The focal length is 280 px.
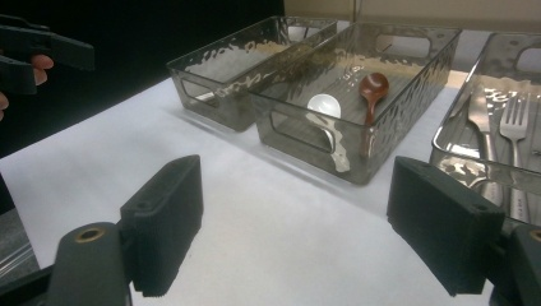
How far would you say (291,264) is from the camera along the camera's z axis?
232 mm

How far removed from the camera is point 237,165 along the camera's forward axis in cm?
34.0

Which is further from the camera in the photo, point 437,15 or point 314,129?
point 437,15

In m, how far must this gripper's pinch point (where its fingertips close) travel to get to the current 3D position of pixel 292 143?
0.21

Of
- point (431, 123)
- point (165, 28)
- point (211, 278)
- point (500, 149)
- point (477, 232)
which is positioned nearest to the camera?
point (477, 232)

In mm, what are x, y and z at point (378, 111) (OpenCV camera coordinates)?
(147, -57, 377)

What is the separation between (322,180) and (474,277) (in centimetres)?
23.2

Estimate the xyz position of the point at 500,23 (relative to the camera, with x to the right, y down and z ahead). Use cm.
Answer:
(53.7, -30.2, 64.2)

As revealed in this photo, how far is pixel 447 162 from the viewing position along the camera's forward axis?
202mm

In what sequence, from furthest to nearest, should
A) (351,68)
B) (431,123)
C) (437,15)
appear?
(437,15) > (351,68) > (431,123)

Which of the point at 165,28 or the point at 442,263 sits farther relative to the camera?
the point at 165,28

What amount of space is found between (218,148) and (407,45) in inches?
12.68

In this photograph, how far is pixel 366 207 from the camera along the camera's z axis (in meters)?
0.27

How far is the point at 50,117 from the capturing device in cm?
47.5

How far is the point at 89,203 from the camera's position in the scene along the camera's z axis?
327 mm

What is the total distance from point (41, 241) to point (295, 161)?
0.29 metres

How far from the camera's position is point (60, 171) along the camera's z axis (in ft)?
1.26

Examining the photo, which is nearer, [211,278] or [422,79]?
[211,278]

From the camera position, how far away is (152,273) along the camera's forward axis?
0.07 metres

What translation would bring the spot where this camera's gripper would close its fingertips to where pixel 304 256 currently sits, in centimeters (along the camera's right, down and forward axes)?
(2.0, 8.2, 12.3)

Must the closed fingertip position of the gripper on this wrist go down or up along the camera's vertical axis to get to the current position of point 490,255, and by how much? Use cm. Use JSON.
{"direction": "down", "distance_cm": 1.7}

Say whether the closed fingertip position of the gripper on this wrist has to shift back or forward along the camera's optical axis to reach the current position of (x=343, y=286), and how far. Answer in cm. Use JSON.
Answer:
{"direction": "forward", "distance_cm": 10.0}

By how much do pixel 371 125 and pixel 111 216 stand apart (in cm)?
28.6

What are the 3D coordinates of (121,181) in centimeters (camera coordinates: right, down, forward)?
(-18.8, 3.6, 34.9)

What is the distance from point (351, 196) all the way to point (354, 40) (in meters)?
0.30

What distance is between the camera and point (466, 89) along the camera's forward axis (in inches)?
11.21

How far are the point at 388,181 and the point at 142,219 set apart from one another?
268mm
